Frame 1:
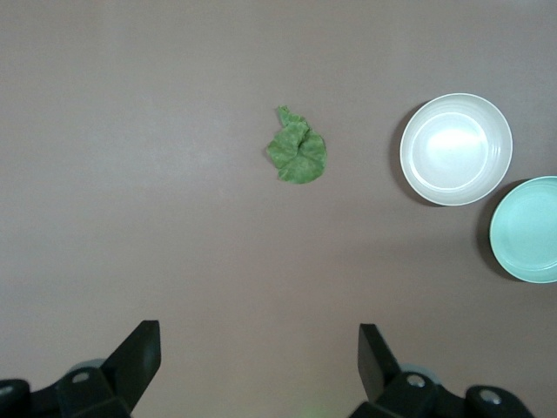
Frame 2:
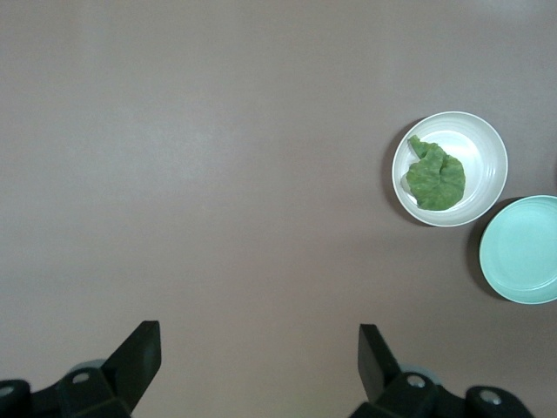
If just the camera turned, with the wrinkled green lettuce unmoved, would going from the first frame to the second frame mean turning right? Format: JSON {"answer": "no"}
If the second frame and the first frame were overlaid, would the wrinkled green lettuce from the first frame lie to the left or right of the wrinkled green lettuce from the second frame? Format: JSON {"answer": "left"}
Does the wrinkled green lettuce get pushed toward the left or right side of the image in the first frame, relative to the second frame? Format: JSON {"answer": "left"}
